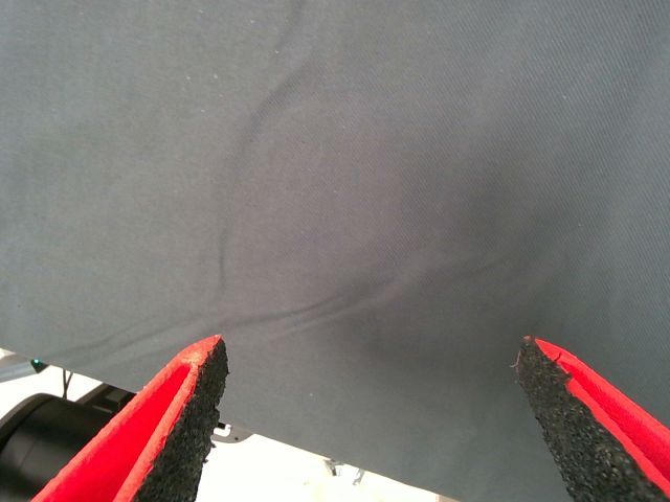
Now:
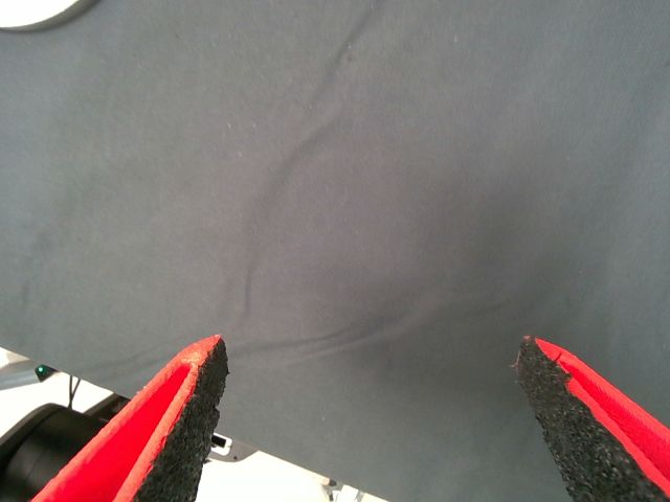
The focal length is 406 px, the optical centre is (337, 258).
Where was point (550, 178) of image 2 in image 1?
[544, 121]
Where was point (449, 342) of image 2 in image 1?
[440, 307]
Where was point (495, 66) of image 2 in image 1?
out of view
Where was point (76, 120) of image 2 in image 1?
[16, 79]
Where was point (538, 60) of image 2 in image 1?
out of view
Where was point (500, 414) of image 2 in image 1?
[497, 381]
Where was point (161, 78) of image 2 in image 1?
[108, 26]
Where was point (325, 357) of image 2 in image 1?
[309, 329]
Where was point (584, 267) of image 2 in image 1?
[583, 219]
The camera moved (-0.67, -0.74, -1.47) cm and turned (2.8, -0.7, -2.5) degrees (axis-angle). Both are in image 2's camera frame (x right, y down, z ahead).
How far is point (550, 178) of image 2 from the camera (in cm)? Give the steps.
In image 1: (544, 121)
Lens distortion: small
Corrected for the turn = (544, 121) rotated by (-2.8, 0.7, 2.5) degrees = (553, 151)
Shift in y = 151 - 178 = -27 px
Pixels from centre = 151 - 258 = -107 px
Depth = (focal length * move down - pixels from centre * move ahead) / shift = (406 * (-0.74) - (-107) * (-1.47)) / (-27) = (-300.44 - 157.29) / (-27) = -457.73 / (-27) = 17.0 cm
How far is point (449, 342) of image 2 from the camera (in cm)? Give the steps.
In image 1: (440, 307)
Lens distortion: small
Corrected for the turn = (440, 307) rotated by (-2.8, 0.7, 2.5) degrees = (443, 332)
Shift in y = 332 - 342 = -10 px
Pixels from centre = 332 - 258 = 74 px
Depth = (focal length * move down - pixels from centre * move ahead) / shift = (406 * (-0.74) - 74 * (-1.47)) / (-10) = (-300.44 - (-108.78)) / (-10) = -191.66 / (-10) = 19.2 cm
